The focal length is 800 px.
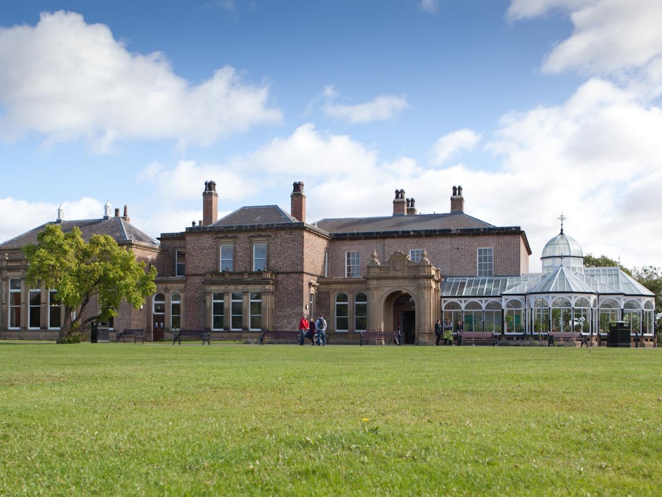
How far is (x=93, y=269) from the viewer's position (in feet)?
130

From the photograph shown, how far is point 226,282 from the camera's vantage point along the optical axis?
158ft

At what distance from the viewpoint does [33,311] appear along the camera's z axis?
170ft

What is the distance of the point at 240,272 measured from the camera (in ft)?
156

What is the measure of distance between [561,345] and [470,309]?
7.94 m

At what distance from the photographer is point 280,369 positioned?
1689cm

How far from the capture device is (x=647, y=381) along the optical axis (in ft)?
43.5

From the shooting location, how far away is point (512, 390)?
11.9 m

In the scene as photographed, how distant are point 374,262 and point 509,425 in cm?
3764

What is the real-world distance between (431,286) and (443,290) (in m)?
2.57

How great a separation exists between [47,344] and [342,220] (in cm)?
2283

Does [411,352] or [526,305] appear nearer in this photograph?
[411,352]

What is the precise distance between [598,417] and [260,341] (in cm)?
3222

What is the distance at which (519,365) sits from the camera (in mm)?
18370

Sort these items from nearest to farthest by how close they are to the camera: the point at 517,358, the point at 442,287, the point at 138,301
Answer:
the point at 517,358 → the point at 138,301 → the point at 442,287

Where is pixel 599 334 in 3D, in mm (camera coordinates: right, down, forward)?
(13560, 4375, 41175)

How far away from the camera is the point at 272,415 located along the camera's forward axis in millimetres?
9210

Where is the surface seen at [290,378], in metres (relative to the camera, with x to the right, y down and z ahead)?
(-0.72, 2.32, 14.23)

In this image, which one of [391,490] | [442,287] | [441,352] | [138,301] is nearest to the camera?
[391,490]

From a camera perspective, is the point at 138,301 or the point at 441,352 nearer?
the point at 441,352

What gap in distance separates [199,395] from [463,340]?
3153 centimetres

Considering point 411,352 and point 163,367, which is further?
point 411,352

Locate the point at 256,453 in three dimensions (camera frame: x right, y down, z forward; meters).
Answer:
(-0.67, 1.82, 7.06)
